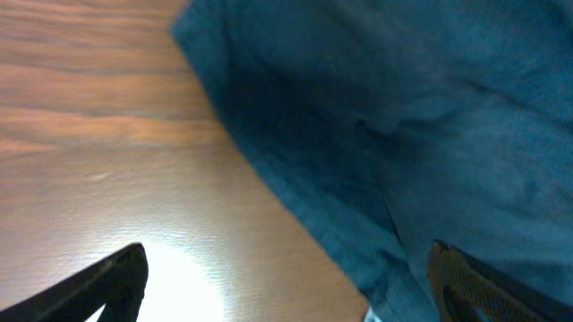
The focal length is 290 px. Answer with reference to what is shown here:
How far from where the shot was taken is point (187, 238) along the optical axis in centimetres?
18.8

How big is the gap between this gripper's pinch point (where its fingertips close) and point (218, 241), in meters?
0.108

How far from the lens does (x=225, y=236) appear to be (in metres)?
0.193

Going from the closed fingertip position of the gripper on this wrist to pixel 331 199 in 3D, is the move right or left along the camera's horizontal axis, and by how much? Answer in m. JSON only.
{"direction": "right", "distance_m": 0.034}

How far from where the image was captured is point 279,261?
200 millimetres

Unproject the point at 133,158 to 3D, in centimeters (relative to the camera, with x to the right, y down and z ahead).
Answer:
(-9.5, -0.1, 18.3)

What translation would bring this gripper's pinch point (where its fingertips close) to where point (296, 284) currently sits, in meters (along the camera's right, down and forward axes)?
(0.009, 0.053, 0.107)

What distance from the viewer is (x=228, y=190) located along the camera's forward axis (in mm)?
194

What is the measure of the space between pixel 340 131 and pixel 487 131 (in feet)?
0.362

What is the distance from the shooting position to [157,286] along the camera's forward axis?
18.5 centimetres

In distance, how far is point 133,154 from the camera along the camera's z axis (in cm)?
18.3

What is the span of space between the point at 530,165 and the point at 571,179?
0.102 ft

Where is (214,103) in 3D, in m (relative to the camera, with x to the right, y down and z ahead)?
(-0.046, -0.037, 0.192)

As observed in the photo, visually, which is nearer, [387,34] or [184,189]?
[184,189]

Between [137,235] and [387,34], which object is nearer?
[137,235]

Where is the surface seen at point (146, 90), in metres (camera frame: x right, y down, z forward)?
(-0.088, -0.044, 0.184)

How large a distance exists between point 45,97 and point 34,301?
160 millimetres

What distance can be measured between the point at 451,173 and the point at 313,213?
10.6cm

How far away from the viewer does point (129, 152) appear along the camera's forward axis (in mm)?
182

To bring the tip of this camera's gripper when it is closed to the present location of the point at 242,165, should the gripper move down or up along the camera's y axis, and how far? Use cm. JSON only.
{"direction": "up", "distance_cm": 3.1}

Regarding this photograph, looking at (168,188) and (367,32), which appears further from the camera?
(367,32)

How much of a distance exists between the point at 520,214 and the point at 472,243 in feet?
0.138

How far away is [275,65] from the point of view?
20.0cm

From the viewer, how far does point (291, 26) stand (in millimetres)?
202

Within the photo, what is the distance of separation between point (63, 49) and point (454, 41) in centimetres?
26.6
